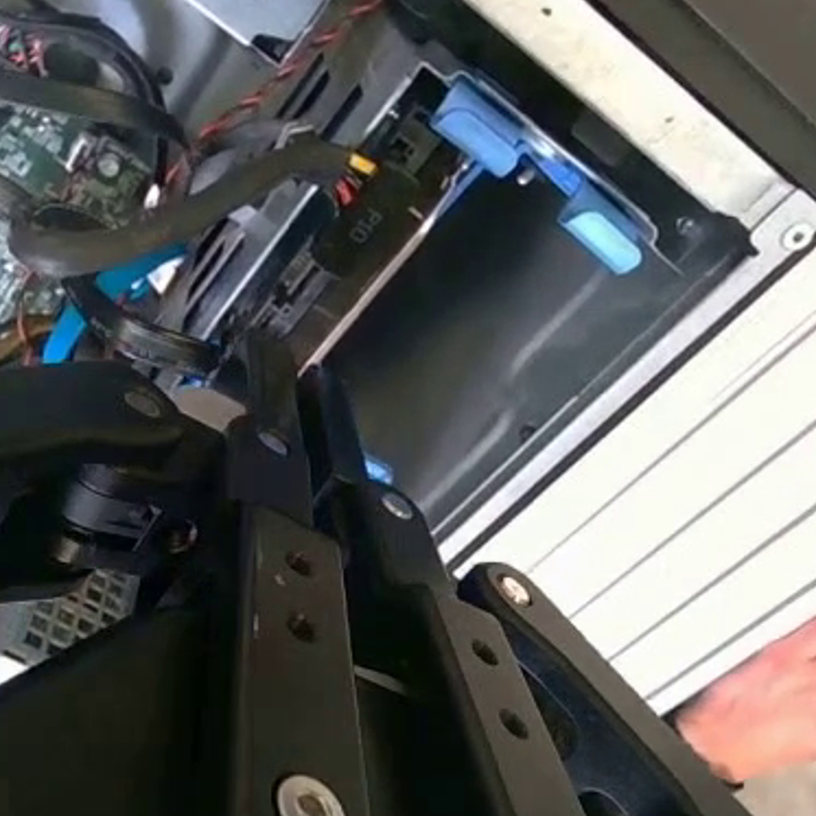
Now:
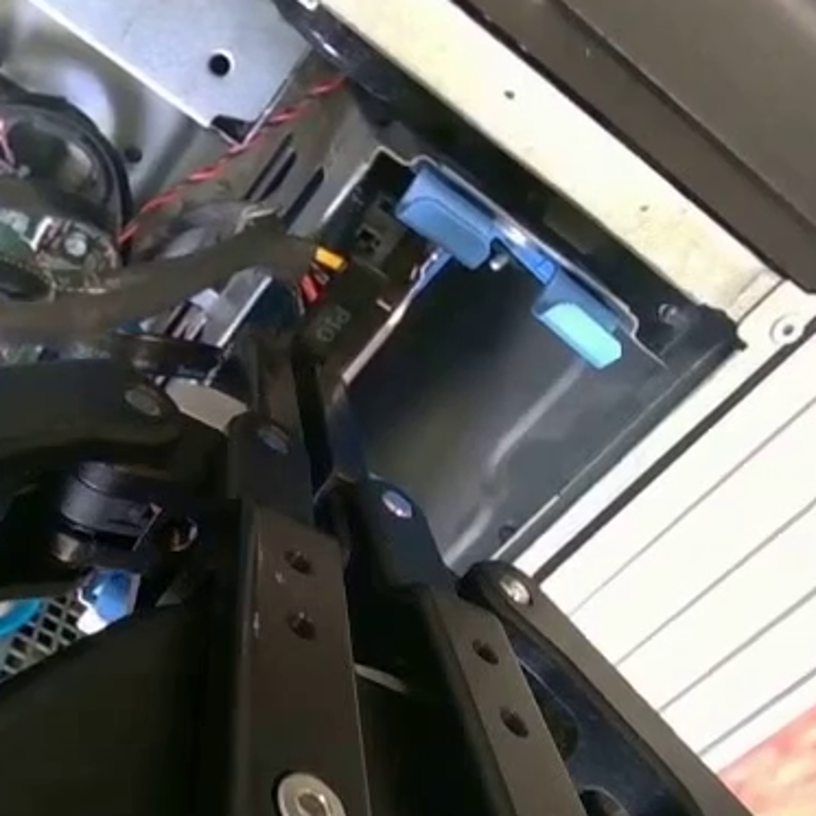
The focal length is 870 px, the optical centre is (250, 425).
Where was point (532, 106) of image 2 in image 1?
[567, 22]
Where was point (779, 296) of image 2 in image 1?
[791, 204]
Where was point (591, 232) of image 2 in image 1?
[617, 143]
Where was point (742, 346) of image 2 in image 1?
[754, 253]
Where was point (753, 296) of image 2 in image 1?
[767, 204]
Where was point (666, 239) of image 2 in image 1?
[686, 149]
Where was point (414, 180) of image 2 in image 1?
[449, 93]
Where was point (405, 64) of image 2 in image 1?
out of view
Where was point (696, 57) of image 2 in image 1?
out of view
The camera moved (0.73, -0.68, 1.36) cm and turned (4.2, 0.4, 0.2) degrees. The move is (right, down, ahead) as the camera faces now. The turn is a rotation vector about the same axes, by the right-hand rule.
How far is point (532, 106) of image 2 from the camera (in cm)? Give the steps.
Same point in image 1: (567, 22)
Lens distortion: small
Without the rotation = (567, 22) rotated by (-4.2, -0.4, -0.2) degrees = (549, 97)
Parallax in x = 549 − 532 = 17 px
Pixels from centre = 549 − 250 = 299 px
Depth = (focal length × move right − pixels from centre × move ahead) / parallax = (870 × 0.73 − 299 × 1.36) / 17 = (635.1 − 406.64) / 17 = 228.46 / 17 = 13.4 cm
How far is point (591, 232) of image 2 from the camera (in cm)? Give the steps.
Same point in image 1: (617, 143)
Lens distortion: small
Without the rotation = (617, 143) rotated by (-4.2, -0.4, -0.2) degrees = (602, 211)
Parallax in y = 211 − 232 = -21 px
Pixels from centre = 211 − 425 = -214 px
Depth = (focal length × move down − pixels from centre × move ahead) / parallax = (870 × (-0.68) − (-214) × 1.36) / (-21) = (-591.6 − (-291.04)) / (-21) = -300.56 / (-21) = 14.3 cm
